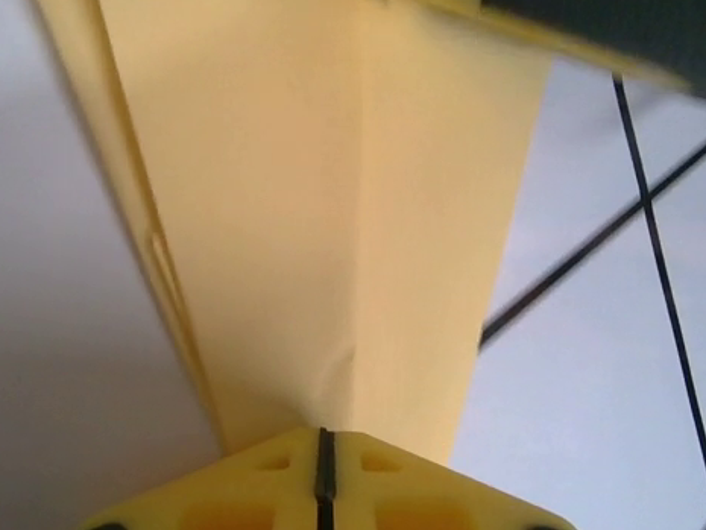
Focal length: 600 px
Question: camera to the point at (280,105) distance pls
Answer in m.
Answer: 0.090 m

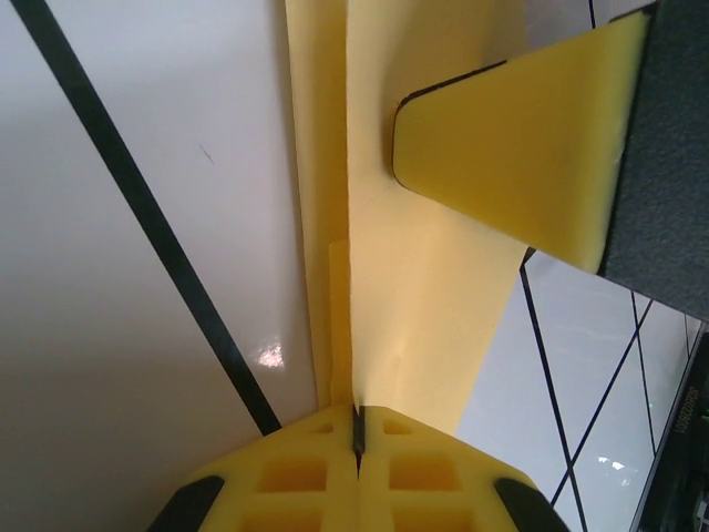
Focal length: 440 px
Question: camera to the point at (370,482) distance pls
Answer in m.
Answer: 0.063 m

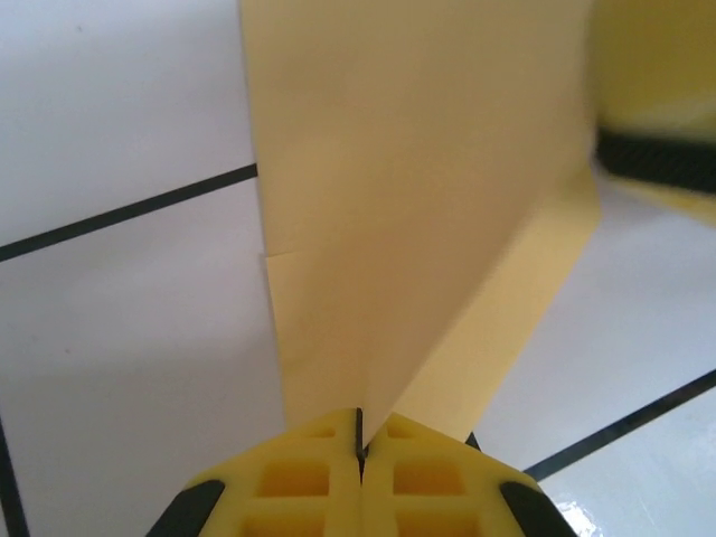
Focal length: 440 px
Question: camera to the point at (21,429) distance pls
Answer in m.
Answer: 0.100 m

